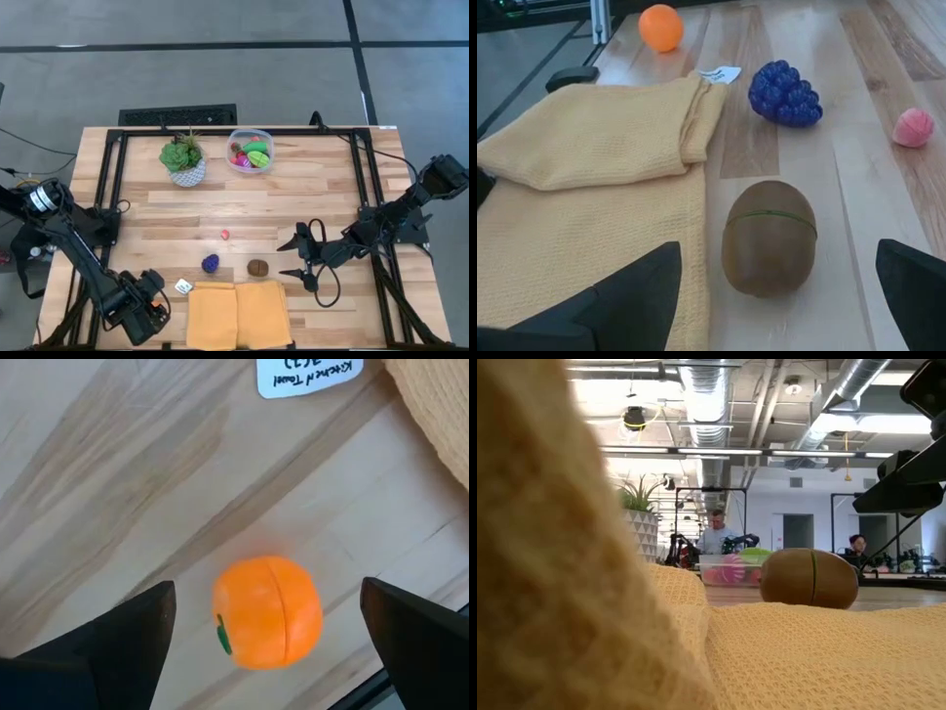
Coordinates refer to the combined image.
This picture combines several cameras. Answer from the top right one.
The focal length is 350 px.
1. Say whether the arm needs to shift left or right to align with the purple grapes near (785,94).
Right
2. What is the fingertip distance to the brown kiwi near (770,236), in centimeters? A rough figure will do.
About 6 cm
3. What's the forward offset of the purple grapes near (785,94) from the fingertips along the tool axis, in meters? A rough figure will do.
About 0.19 m
